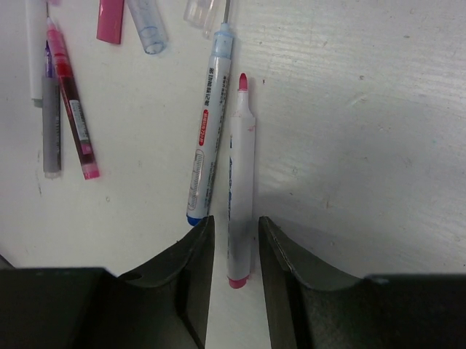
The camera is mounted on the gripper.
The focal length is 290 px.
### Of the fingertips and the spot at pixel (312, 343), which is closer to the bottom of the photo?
the spot at pixel (312, 343)

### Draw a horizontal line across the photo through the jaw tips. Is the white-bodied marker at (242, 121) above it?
yes

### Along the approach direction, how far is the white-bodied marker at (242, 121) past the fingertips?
1.1in

